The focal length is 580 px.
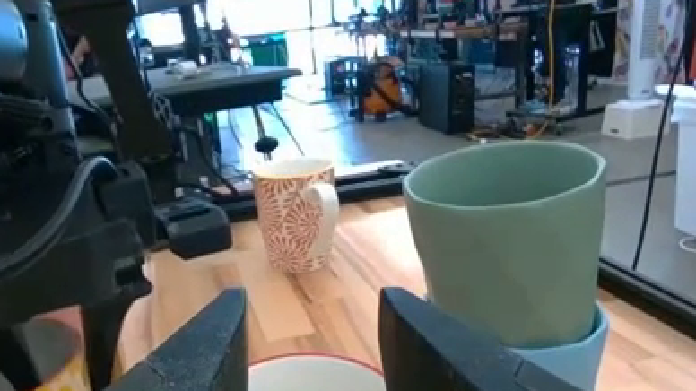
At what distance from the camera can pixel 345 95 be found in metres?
5.444

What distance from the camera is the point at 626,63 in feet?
15.208

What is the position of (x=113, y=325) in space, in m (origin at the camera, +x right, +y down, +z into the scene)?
(-0.113, 0.063, 0.268)

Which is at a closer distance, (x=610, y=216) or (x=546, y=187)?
(x=546, y=187)

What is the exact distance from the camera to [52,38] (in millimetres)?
242

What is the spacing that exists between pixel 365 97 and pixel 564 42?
163.9 cm

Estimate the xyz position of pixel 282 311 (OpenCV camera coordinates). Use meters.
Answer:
(-0.060, 0.104, 0.518)

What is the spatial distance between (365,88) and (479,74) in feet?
3.281

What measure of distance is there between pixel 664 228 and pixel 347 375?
3.012 metres

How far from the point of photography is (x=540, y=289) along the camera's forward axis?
27.0cm

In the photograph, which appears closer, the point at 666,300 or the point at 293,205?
the point at 666,300

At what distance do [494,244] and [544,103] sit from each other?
4928mm

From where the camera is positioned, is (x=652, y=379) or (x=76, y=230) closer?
(x=76, y=230)

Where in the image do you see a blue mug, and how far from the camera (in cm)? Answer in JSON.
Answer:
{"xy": [553, 354], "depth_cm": 28.7}

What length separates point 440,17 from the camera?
16.786ft

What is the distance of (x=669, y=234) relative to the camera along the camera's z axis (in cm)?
283.8

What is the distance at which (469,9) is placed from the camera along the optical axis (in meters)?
5.175

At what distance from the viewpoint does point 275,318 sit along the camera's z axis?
0.504m
